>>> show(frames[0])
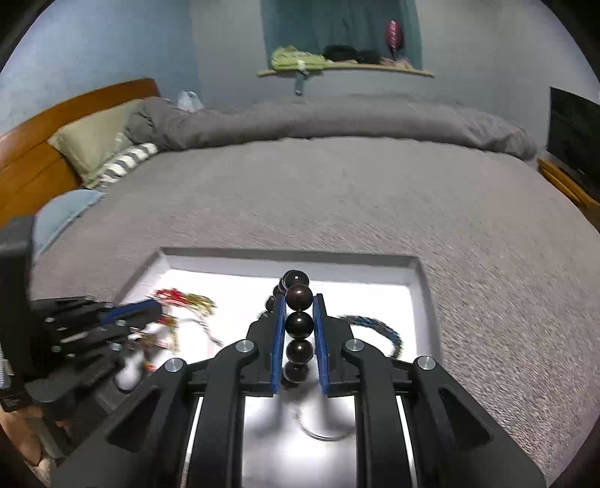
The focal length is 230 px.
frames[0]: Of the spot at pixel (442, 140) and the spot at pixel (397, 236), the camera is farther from the spot at pixel (442, 140).
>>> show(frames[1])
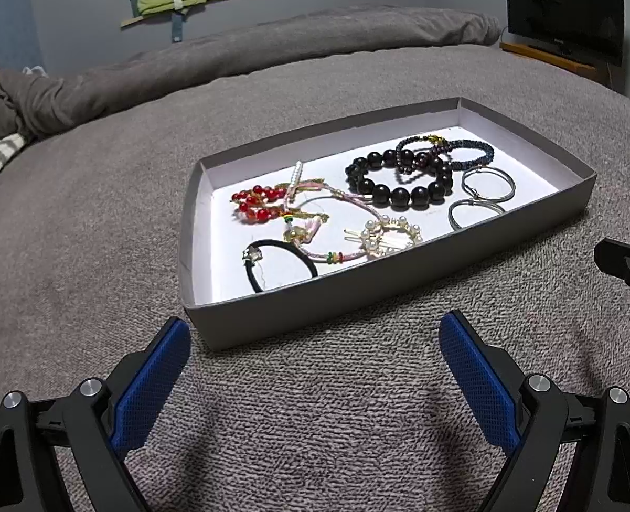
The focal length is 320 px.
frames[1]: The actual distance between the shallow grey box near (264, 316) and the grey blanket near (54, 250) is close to 27.8 cm.
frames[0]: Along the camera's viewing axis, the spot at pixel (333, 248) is 26.5 cm out.
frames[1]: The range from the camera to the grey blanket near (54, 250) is 26.3 cm.
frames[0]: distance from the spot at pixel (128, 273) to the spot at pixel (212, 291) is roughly 16.4 cm
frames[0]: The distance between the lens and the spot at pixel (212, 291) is 23.4 cm.
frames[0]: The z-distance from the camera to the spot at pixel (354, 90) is 167.8 cm.
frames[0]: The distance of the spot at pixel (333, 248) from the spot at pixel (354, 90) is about 204.4 cm.
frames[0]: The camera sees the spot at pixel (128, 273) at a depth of 27.5 cm.
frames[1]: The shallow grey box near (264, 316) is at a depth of 15.1 cm.
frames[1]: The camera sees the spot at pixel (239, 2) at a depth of 162.6 cm.
